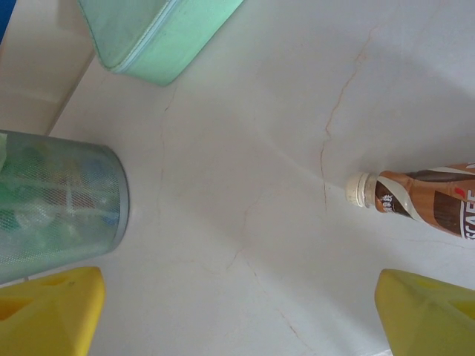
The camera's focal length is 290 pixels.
(1) Judging by the photo, is the flat mint-green case at x=156, y=33 more to the left or more to the right than the brown-labelled bottle at x=423, y=196?
Solution: Left.
(2) In image coordinates, must the flat mint-green case at x=156, y=33 move up or down to reach the brown-labelled bottle at x=423, y=196?
Solution: Down.
(3) Imagine the robot picked up the brown-labelled bottle at x=423, y=196 and placed it at the flat mint-green case at x=156, y=33. Would it have moved the object closer to the camera or farther from the camera?
Solution: Farther.
